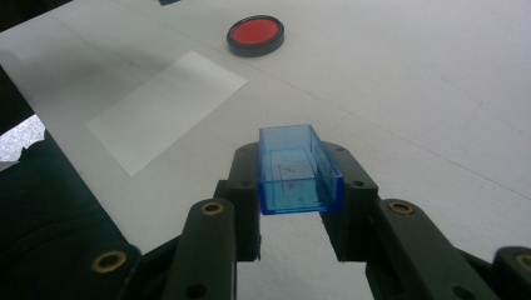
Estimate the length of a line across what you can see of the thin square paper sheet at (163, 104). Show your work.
Real span: about 14.5 cm
Edges: (108, 150), (214, 64)
Span in the image = sqrt((214 - 108)^2 + (150 - 64)^2) = 136 px
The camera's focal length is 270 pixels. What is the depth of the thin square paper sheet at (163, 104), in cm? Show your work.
Depth = focal length * real span / span in the image = 270 * 14.5 / 136 = 28.8 cm
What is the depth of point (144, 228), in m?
0.207
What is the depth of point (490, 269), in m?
0.058
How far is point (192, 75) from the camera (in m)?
0.310
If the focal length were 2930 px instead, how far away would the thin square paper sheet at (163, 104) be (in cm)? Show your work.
Depth = focal length * real span / span in the image = 2930 * 14.5 / 136 = 312.4 cm
